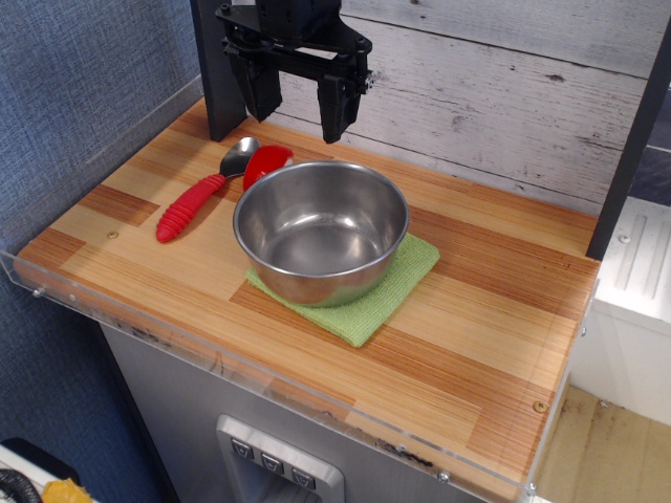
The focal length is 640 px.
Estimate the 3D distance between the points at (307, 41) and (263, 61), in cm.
4.4
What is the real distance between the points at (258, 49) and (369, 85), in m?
0.07
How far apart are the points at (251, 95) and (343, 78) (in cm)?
7.2
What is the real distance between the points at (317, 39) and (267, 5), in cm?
3.1
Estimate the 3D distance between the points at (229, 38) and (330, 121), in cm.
8.2
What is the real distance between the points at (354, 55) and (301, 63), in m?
0.04
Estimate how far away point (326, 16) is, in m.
0.36
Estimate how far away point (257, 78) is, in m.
0.39
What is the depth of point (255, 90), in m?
0.40
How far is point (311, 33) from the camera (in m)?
0.35
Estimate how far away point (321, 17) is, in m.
0.36
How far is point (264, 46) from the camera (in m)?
0.38
